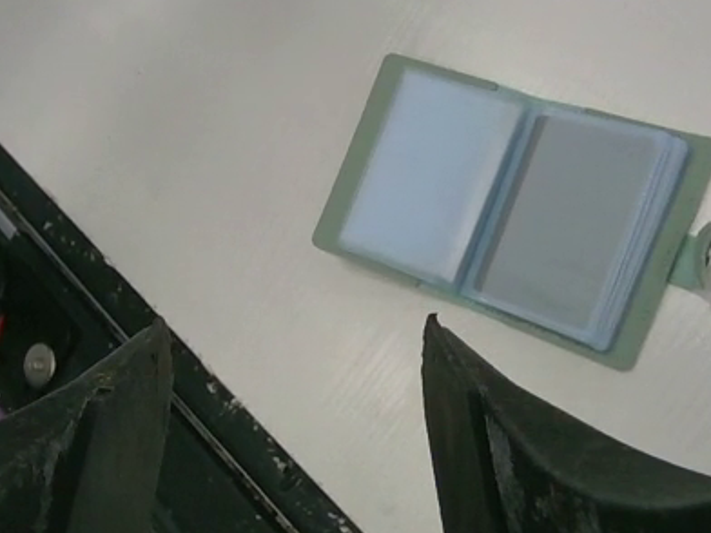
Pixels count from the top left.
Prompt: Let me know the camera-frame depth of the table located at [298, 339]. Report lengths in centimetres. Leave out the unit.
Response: 38.0

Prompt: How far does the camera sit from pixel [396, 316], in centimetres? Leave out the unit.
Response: 35.5

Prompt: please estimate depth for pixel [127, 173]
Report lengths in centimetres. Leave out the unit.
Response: 45.9

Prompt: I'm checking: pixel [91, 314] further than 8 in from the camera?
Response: Yep.

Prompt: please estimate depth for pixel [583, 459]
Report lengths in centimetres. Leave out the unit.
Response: 8.2

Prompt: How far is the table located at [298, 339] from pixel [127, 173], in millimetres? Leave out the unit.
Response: 174

